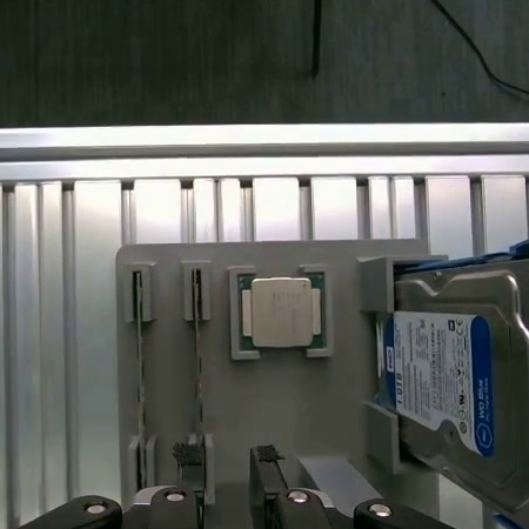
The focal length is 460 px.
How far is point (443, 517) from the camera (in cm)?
30.9
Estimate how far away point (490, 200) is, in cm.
31.9
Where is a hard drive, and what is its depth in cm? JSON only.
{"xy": [481, 372], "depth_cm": 19.2}
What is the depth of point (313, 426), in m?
0.301
